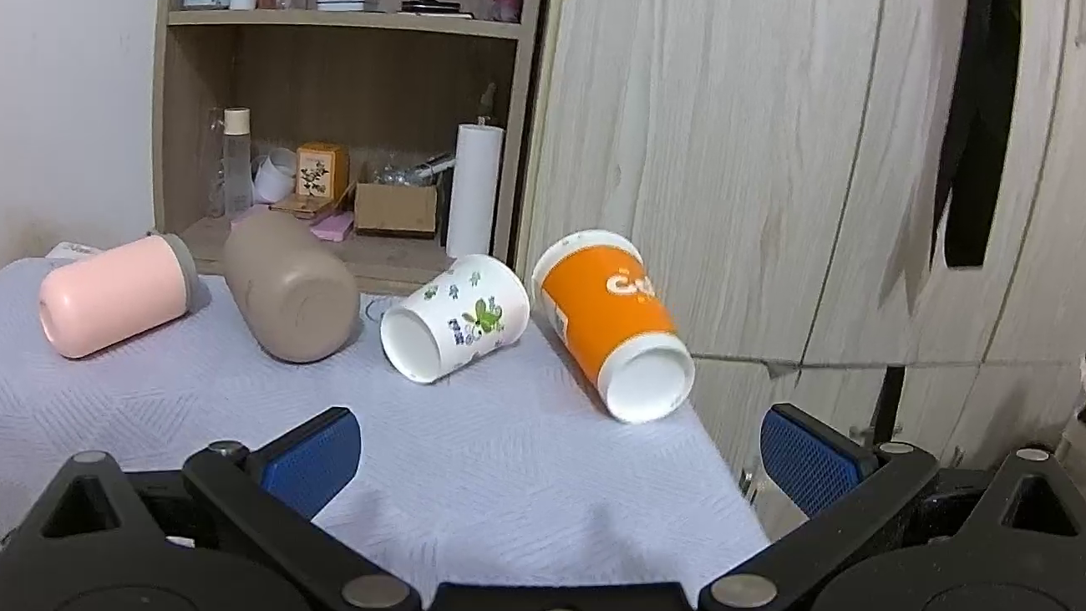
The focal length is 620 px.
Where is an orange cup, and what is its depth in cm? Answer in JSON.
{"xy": [591, 282], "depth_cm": 40.7}
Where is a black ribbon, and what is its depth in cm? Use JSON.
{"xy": [971, 165], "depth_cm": 57.0}
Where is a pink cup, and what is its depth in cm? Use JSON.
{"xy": [131, 289], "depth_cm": 33.3}
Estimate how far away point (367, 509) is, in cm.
26.3
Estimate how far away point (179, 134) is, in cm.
71.4
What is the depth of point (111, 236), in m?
1.043
